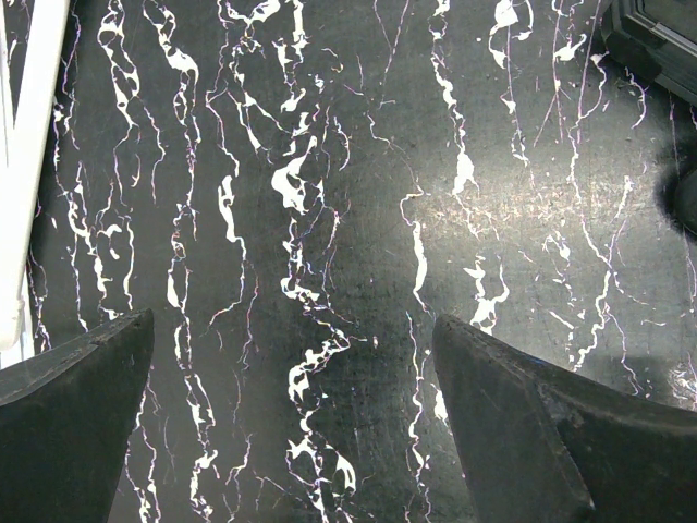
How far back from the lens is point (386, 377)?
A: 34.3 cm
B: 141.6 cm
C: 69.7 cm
A
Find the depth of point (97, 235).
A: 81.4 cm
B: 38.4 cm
B
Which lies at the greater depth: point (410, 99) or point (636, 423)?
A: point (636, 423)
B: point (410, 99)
B
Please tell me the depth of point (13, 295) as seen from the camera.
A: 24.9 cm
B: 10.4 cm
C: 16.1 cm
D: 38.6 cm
D
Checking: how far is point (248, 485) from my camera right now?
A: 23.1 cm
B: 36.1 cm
B
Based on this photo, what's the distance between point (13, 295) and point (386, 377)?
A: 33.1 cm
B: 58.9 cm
A
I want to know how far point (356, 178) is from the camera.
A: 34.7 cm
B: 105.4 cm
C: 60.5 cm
A
